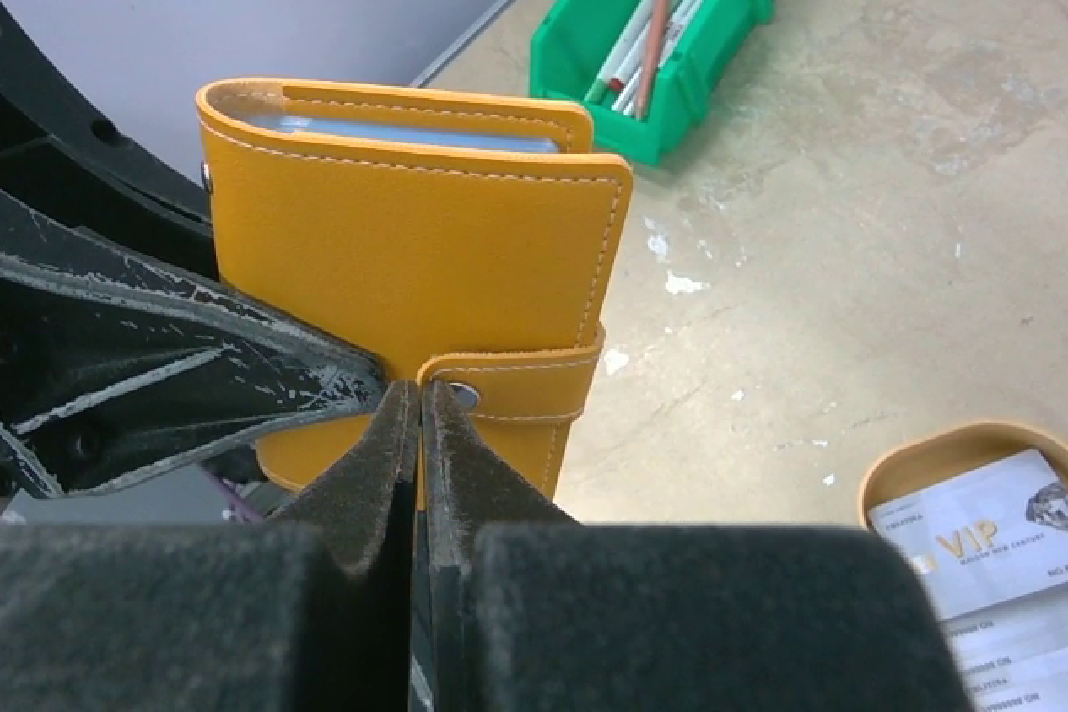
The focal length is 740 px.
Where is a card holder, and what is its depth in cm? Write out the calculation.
Position in the image: (417, 226)
Endpoints: (214, 232), (600, 306)
Apparent size = √((600 − 214)² + (306 − 232)²) = 393 px
Physical size ≈ 7.5 cm
Depth = focal length × physical size ÷ apparent size = 740 × 7.5 ÷ 393 = 14.1 cm
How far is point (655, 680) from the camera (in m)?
0.030
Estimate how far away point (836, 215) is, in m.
0.474
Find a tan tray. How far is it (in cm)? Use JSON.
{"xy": [923, 463], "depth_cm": 38.5}
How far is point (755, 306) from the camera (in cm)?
48.0
